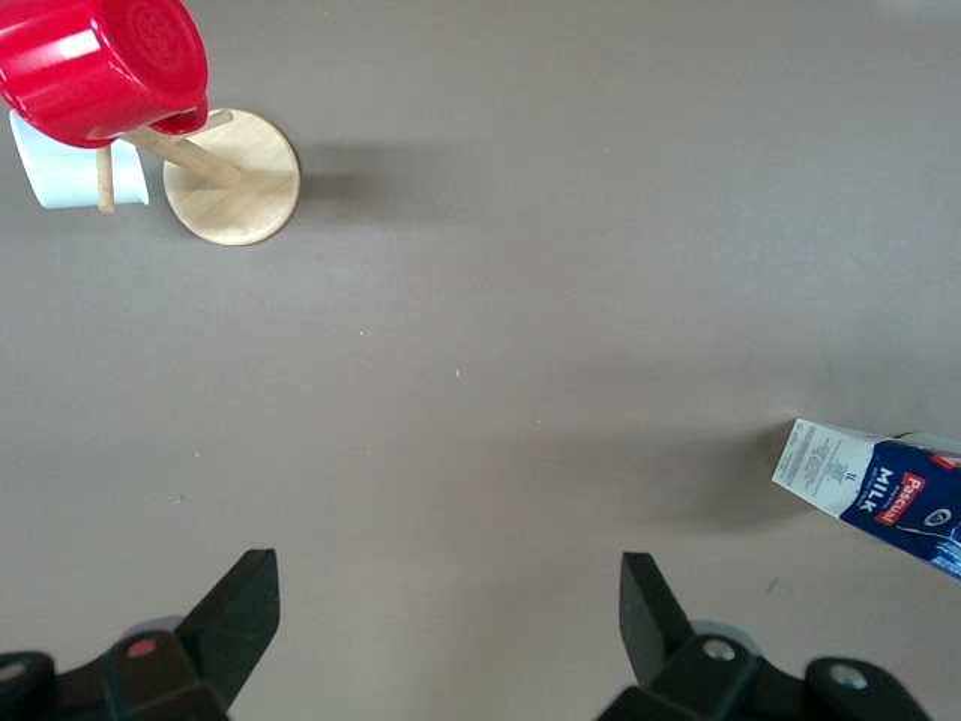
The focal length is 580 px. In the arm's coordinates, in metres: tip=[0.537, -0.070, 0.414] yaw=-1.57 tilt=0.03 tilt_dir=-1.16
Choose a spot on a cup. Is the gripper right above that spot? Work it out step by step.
Cup: at (62, 171)
Going straight down, the gripper lands at: (465, 397)
Offset right in the picture ≈ -0.269 m
Offset up in the picture ≈ 0.180 m
Picture right, in the arm's axes = (cos(yaw), sin(yaw)) = (cos(-1.57), sin(-1.57)) = (0.001, -1.000)
Picture up, in the arm's axes = (-sin(yaw), cos(yaw)) = (1.000, 0.001)
Move = offset right × picture right + offset up × picture up = -0.269 × (0.001, -1.000) + 0.180 × (1.000, 0.001) = (0.180, 0.269) m
Goal = tip + move = (0.537, -0.070) + (0.180, 0.269) = (0.717, 0.199) m
Distance to move = √(0.180² + 0.269²) = 0.324 m
Lined up (within 0.02 m)? 0.324 ≥ 0.02, so no
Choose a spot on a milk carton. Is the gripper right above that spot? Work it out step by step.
Milk carton: at (892, 487)
Going straight down, the gripper lands at: (465, 397)
Offset right in the picture ≈ 0.342 m
Offset up in the picture ≈ -0.062 m
Picture right, in the arm's axes = (cos(yaw), sin(yaw)) = (cos(-1.57), sin(-1.57)) = (0.001, -1.000)
Picture up, in the arm's axes = (-sin(yaw), cos(yaw)) = (1.000, 0.001)
Move = offset right × picture right + offset up × picture up = 0.342 × (0.001, -1.000) + (-0.062) × (1.000, 0.001) = (-0.062, -0.342) m
Goal = tip + move = (0.537, -0.070) + (-0.062, -0.342) = (0.475, -0.412) m
Distance to move = √((-0.062)² + (-0.342)²) = 0.348 m
Lined up (within 0.02 m)? 0.348 ≥ 0.02, so no
